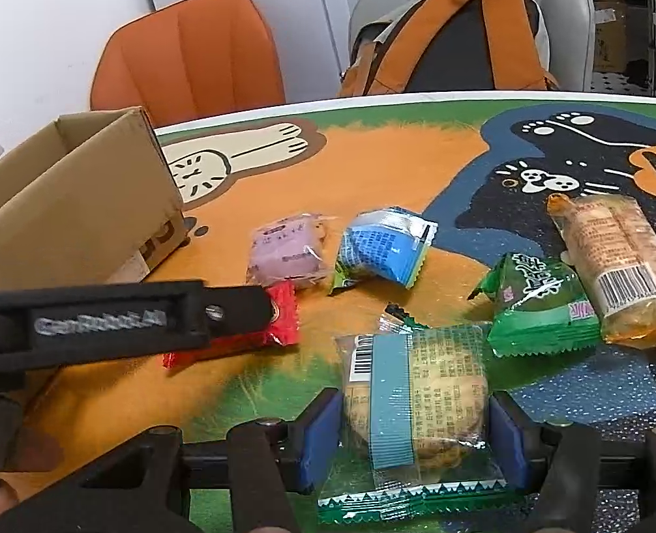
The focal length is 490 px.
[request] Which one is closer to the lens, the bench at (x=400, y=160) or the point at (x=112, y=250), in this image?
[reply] The point at (x=112, y=250)
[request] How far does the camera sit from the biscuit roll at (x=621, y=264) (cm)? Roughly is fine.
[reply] 18 cm
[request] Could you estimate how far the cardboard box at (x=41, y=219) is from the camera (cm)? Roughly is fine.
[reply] 24 cm
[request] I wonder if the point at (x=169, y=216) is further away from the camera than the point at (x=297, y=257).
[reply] Yes
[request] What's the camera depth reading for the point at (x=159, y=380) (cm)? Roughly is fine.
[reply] 24 cm
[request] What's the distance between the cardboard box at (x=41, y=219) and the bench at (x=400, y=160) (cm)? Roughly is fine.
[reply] 25 cm
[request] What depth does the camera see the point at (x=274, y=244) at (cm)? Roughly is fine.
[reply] 26 cm
